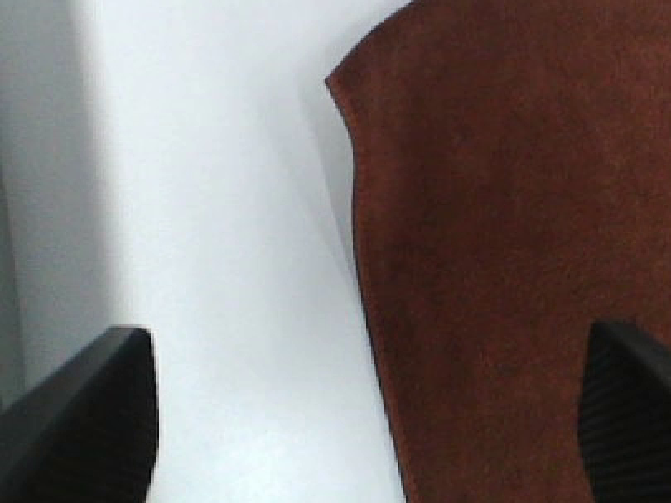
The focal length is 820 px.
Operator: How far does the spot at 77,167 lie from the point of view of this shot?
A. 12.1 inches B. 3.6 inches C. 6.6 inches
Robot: A. 12.1 inches
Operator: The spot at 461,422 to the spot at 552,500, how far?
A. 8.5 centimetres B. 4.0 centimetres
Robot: B. 4.0 centimetres
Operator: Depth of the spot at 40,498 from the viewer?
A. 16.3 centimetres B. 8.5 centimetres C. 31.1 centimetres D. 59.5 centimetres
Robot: B. 8.5 centimetres
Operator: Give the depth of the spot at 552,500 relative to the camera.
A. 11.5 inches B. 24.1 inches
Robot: A. 11.5 inches
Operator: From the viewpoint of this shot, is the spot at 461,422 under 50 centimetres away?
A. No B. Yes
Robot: B. Yes
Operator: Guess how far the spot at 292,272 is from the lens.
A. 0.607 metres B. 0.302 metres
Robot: B. 0.302 metres
